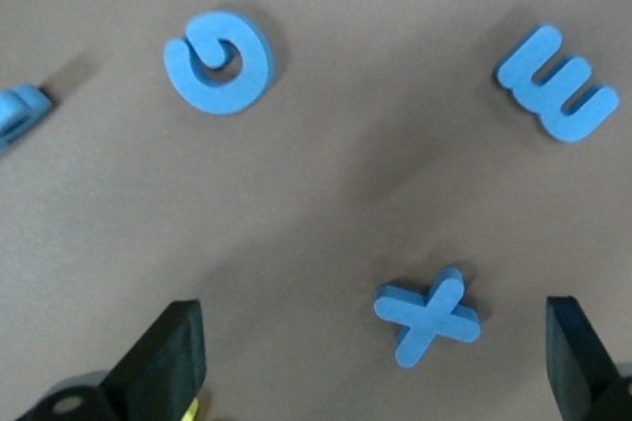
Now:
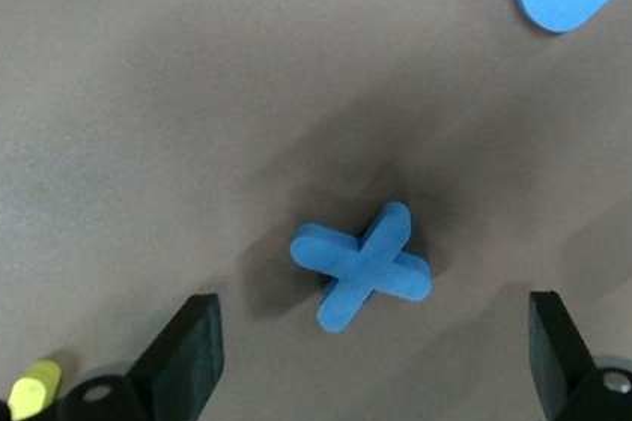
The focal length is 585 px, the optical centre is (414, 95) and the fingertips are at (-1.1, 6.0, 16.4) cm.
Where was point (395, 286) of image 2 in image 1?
[453, 331]
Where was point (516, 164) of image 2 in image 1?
[543, 238]
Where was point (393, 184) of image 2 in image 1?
[449, 254]
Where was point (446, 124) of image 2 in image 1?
[487, 208]
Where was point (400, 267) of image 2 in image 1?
[456, 317]
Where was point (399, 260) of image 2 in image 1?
[455, 312]
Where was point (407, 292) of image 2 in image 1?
[462, 336]
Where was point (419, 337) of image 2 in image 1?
[471, 369]
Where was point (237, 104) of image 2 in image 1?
[331, 200]
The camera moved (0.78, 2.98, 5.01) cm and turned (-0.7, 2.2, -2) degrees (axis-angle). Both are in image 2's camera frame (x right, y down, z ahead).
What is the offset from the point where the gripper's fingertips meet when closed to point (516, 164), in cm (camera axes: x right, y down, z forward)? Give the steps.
Match in image 1: (543, 238)
Lens distortion: small
With the camera's turn undone = (543, 238) rotated by (0.7, -2.2, 2) degrees = (514, 233)
Disparity in y = 233 - 164 = 69 px
Pixels from centre = 233 - 95 = 138 px
Depth = (focal length * move down - pixels from centre * move ahead) / disparity = (585 * 2.98 - 138 * 5.01) / 69 = (1743.3 - 691.38) / 69 = 1051.92 / 69 = 15.2 cm
Right of the camera = (x - centre x) * depth / focal length = (516 - 414) * 15.2 / 585 = 2.7 cm
Down from the camera = (y - centre y) * depth / focal length = (164 - 95) * 15.2 / 585 = 1.8 cm
Offset = (right, down, depth) - fingertips = (2.7, 1.8, 15.2) - (-1.1, 6.0, 16.4) = (3.8, -4.2, -1.2) cm
Between the fingers? no
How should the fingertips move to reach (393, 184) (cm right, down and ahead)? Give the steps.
Match in image 1: (449, 254)
Lens distortion: small
With the camera's turn undone = (449, 254) rotated by (0.7, -2.2, 2) degrees = (421, 247)
Disparity in y = 247 - 184 = 63 px
Pixels from centre = 247 - 95 = 152 px
Depth = (focal length * move down - pixels from centre * move ahead) / disparity = (585 * 2.98 - 152 * 5.01) / 63 = (1743.3 - 761.52) / 63 = 981.78 / 63 = 15.6 cm
Right of the camera = (x - centre x) * depth / focal length = (393 - 414) * 15.6 / 585 = -0.6 cm
Down from the camera = (y - centre y) * depth / focal length = (184 - 95) * 15.6 / 585 = 2.4 cm
Offset = (right, down, depth) - fingertips = (-0.6, 2.4, 15.6) - (-1.1, 6.0, 16.4) = (0.5, -3.6, -0.8) cm
Between the fingers? no
